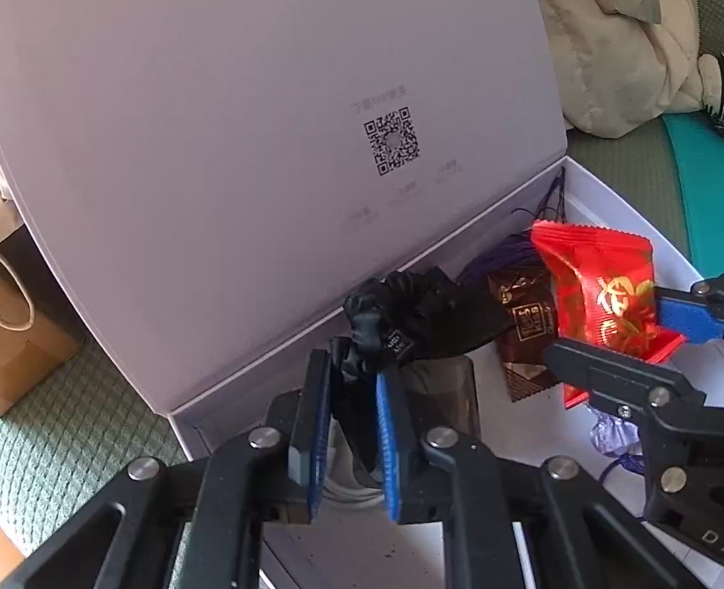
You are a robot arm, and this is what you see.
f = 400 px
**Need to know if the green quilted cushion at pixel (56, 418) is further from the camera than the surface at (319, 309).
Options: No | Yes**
Yes

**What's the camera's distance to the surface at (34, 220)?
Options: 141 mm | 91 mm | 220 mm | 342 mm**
91 mm

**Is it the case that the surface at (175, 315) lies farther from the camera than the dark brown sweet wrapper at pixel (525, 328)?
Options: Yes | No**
No

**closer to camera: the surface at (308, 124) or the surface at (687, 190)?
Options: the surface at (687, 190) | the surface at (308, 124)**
the surface at (308, 124)

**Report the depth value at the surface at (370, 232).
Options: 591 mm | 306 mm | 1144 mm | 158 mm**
158 mm

